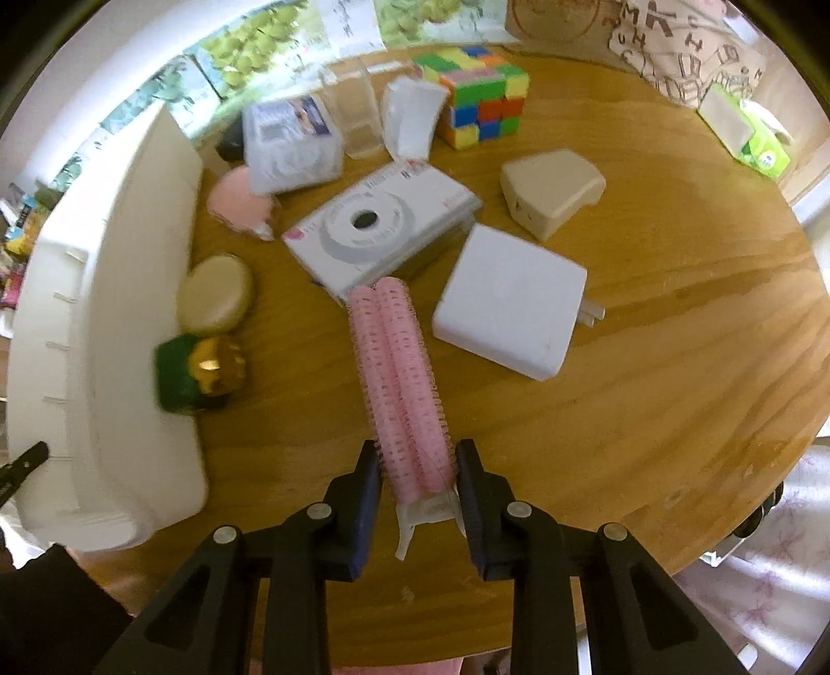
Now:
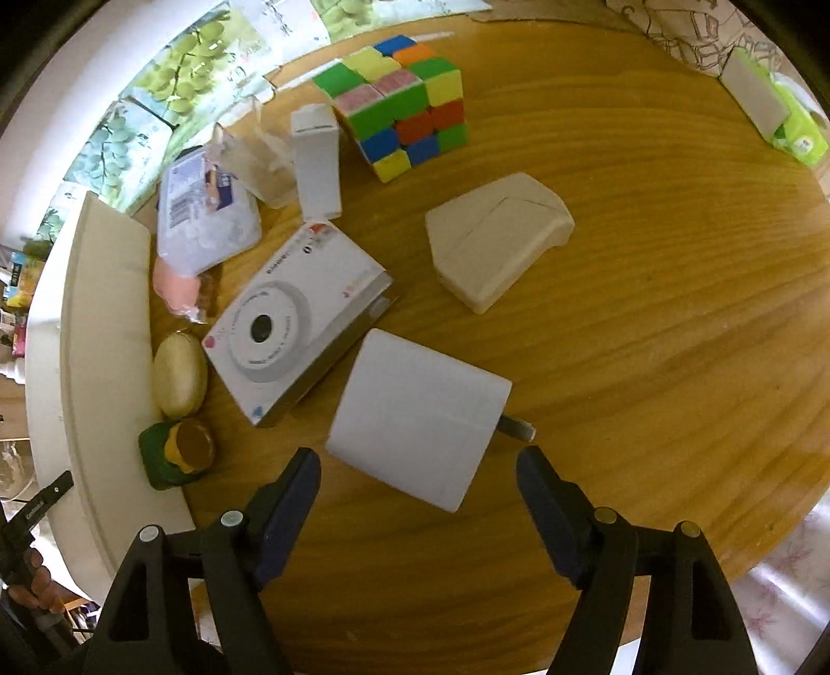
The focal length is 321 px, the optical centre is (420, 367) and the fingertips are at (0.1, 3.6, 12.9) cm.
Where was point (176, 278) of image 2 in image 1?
[249, 195]
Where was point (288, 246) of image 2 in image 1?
[385, 171]
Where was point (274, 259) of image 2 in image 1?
[371, 179]
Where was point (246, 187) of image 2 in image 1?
[337, 130]
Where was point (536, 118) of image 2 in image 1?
[560, 125]
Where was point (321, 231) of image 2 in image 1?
[416, 164]
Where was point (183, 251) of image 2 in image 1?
[265, 169]
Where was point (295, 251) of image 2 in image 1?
[393, 174]
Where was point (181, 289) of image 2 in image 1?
[250, 207]
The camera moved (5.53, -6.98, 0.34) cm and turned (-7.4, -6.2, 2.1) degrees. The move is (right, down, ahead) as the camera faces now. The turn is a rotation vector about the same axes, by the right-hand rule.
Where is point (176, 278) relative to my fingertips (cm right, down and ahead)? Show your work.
Same point in image 1: (249, 195)
Lens distortion: too large to triangulate
Depth by eye: about 15.9 cm
Right of the camera: about -16.0 cm
Down from the camera: about -5.8 cm
From the fingertips = (right, down, depth) - fingertips = (-16.0, -5.8, 15.9) - (0.1, 3.6, 12.9) = (-16.1, -9.4, 3.0) cm
Between the fingers? no
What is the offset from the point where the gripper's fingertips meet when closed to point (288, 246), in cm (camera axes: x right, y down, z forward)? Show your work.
Same point in image 1: (385, 171)
Lens distortion: too large to triangulate
Depth by eye: about 13.7 cm
Right of the camera: about -6.3 cm
Down from the camera: about -5.8 cm
From the fingertips = (right, down, depth) - fingertips = (-6.3, -5.8, 13.7) - (0.1, 3.6, 12.9) = (-6.4, -9.4, 0.8) cm
Between the fingers? no
